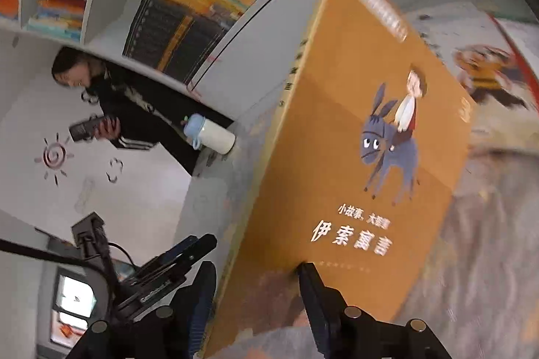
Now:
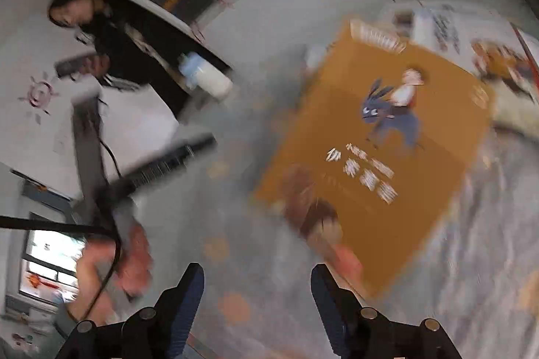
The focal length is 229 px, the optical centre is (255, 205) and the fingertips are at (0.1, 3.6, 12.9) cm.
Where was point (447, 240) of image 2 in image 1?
[446, 287]
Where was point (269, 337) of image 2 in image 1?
out of view
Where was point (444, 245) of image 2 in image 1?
[444, 292]
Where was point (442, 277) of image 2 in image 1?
[442, 324]
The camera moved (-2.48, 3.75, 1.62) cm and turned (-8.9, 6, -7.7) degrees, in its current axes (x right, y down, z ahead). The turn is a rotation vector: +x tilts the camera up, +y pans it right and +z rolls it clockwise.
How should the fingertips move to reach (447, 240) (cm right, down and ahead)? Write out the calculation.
In image 1: (446, 287)
Lens distortion: significant, but it mostly cancels in the depth
With the camera's turn undone = (446, 287) rotated by (8.9, -6, 7.7) degrees = (392, 265)
Parallax in x = 392 − 447 = -55 px
Pixels from centre = 392 − 255 = 137 px
Depth = (focal length × move right − pixels from centre × move ahead) ÷ parallax = (229 × (-2.48) − 137 × 1.62) ÷ (-55) = (-567.92 − 221.94) ÷ (-55) = -789.86 ÷ (-55) = 14.4 cm
Right of the camera ≈ 16.7 cm
Down from the camera ≈ 3.0 cm
From the fingertips = (right, down, depth) − fingertips = (16.7, 3.0, 14.4) − (0.1, 3.6, 12.9) = (16.6, -0.6, 1.5) cm
Between the fingers? no
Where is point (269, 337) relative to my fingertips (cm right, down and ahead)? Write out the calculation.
In image 1: out of view, so can't triangulate
Depth by eye ≈ 21.8 cm
Right of the camera ≈ 1.6 cm
Down from the camera ≈ 14.2 cm
From the fingertips = (right, down, depth) − fingertips = (1.6, 14.2, 21.8) − (0.1, 3.6, 12.9) = (1.5, 10.6, 8.9) cm
Between the fingers? no
